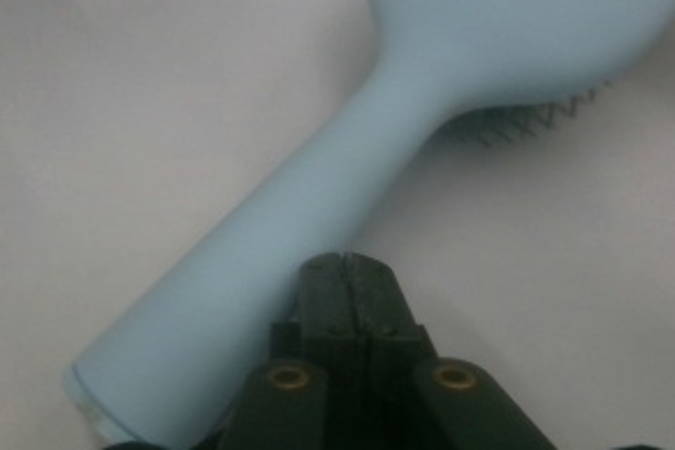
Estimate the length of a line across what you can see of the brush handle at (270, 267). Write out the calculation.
Physical span ~ 8.6 cm
Edges: (104, 434), (439, 99)
Span in the image = sqrt((439 - 104)**2 + (434 - 99)**2) = 474 px
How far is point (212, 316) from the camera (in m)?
0.087
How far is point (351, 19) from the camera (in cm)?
16.6
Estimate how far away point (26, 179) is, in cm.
14.7
